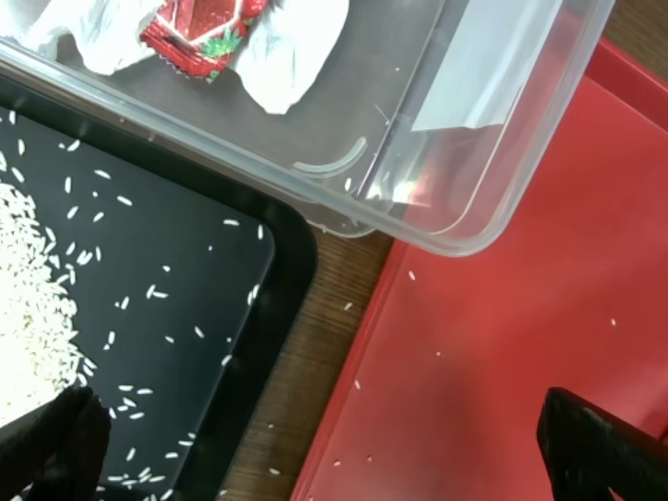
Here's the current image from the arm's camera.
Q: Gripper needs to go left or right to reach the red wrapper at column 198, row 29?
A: left
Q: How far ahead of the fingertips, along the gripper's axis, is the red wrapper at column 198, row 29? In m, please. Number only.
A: 0.130
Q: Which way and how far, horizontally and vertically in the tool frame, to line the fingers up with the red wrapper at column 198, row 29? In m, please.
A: 0.050 left and 0.073 up
